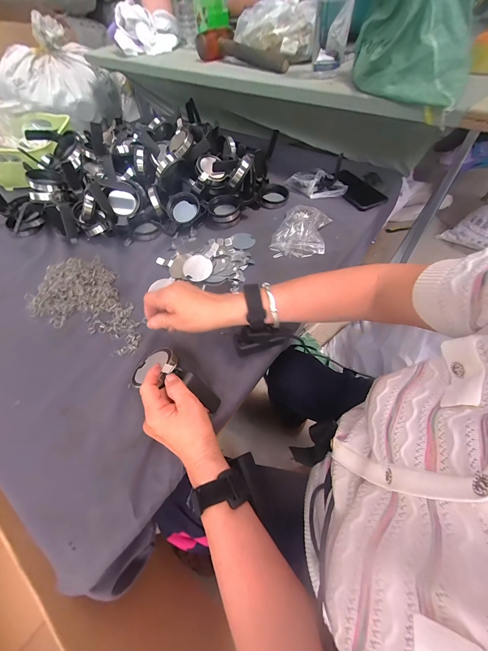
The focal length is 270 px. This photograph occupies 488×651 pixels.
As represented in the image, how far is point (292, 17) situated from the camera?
60.8 centimetres

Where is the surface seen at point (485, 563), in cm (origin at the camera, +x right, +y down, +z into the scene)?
(12.9, 12.7, 14.2)

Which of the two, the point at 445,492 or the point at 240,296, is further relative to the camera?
the point at 240,296

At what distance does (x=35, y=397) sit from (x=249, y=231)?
1.600 ft

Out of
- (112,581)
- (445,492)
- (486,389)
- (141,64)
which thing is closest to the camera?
(445,492)

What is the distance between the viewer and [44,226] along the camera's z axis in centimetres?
62.1

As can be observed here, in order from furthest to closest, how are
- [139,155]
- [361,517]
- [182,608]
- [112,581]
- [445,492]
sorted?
[139,155], [182,608], [112,581], [361,517], [445,492]

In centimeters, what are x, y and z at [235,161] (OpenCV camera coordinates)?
(-1.8, -36.7, 59.3)

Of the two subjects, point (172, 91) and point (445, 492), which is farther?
point (172, 91)

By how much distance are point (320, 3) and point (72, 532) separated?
0.952 meters

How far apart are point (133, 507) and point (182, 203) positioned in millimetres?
563

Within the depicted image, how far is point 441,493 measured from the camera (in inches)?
6.81

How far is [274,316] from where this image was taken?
1.161ft

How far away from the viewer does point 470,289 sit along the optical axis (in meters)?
0.232

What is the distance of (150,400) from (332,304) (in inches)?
10.05

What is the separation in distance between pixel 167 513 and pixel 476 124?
80.2 cm

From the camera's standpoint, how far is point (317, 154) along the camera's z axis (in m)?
0.774

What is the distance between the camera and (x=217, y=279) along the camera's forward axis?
1.644 ft

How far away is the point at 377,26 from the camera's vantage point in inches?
19.91

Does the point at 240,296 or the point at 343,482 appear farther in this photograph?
the point at 240,296

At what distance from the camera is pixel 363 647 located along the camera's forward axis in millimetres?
176

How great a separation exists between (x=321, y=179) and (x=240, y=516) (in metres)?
0.688

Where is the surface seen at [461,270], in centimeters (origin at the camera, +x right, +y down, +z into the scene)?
(20.3, -5.1, 24.7)
